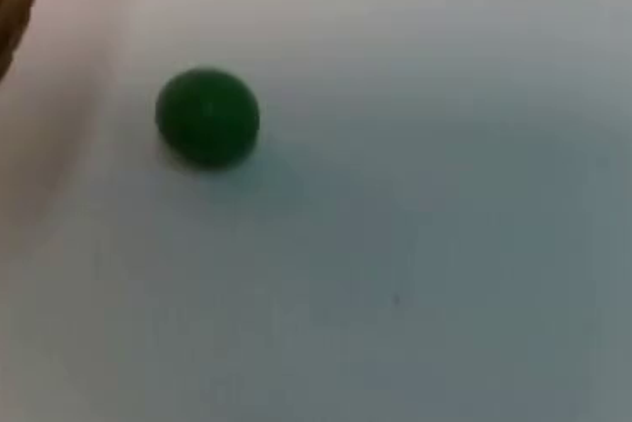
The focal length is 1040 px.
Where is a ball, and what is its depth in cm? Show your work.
Position in the image: (209, 118)
Opposite edges: (156, 111), (258, 126)
Size in the image = √((258 − 156)² + (126 − 111)²) = 103 px
Real size ≈ 4.3 cm
Depth = focal length × real size / size in the image = 1040 × 4.3 / 103 = 43.4 cm
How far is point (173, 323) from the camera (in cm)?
42.7
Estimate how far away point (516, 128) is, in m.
0.495
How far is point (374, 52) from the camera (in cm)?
52.0
